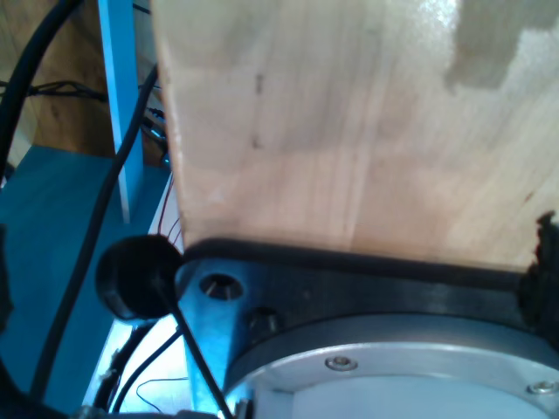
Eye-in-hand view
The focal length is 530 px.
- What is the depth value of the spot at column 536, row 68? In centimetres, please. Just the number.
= 9.5
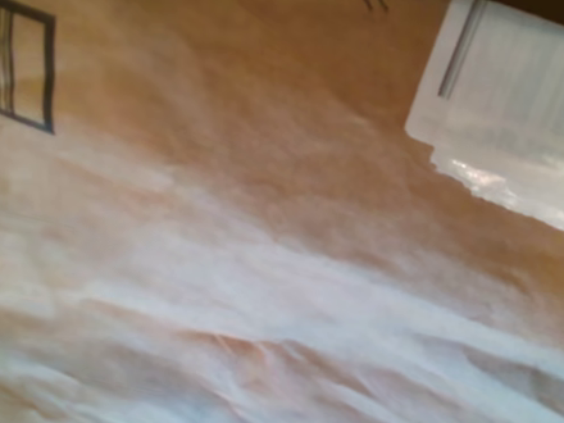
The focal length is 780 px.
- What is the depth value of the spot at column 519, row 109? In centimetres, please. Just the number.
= 17.8
